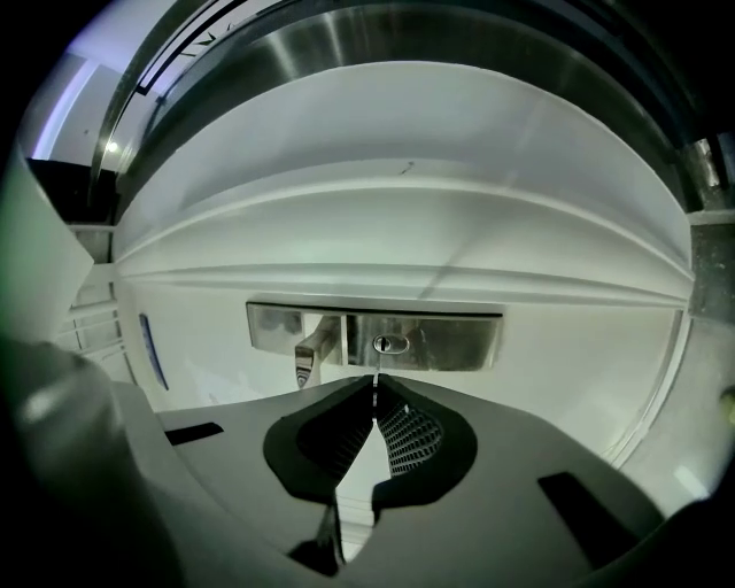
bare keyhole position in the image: (391, 343)
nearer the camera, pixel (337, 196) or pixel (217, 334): pixel (337, 196)
